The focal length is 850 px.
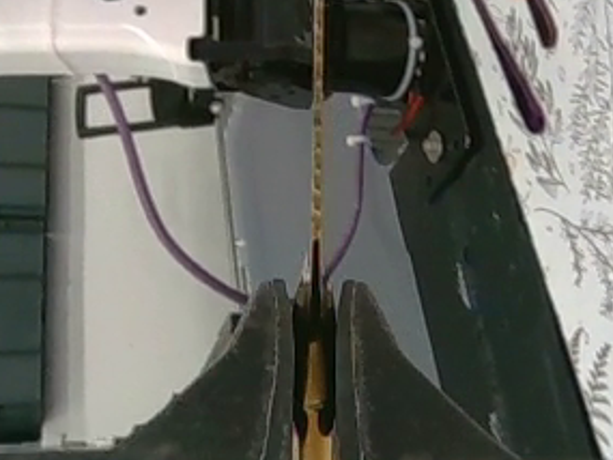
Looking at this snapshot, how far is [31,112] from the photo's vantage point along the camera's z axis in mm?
2539

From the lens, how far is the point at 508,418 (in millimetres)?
445

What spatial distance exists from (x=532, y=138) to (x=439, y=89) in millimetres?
101

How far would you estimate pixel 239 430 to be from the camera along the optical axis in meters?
0.083

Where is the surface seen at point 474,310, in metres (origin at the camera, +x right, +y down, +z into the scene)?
(0.096, 0.046, 0.483)

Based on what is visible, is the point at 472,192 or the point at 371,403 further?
the point at 472,192

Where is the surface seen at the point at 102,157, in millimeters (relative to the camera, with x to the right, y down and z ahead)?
(-622, -222, 2589)

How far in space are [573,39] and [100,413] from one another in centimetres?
212.1

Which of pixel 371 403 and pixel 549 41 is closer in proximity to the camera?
pixel 371 403

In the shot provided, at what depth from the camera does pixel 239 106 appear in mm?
1032

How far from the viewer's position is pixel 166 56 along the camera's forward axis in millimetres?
476

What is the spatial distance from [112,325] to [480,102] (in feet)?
6.775

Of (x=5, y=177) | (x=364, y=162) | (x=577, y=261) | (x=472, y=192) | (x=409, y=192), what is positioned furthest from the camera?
(x=5, y=177)

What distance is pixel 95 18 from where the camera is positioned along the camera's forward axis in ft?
1.553

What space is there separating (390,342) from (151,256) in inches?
96.65

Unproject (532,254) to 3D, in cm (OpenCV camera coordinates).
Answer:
(11.6, 1.2, 43.2)

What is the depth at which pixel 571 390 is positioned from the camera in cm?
39.7

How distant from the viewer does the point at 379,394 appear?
0.092 m

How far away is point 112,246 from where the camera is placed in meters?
2.498

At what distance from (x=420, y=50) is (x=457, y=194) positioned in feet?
0.314

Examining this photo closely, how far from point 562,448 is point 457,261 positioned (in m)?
0.134

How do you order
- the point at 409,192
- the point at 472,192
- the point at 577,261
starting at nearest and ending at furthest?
the point at 577,261, the point at 472,192, the point at 409,192

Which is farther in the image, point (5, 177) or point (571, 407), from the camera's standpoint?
point (5, 177)
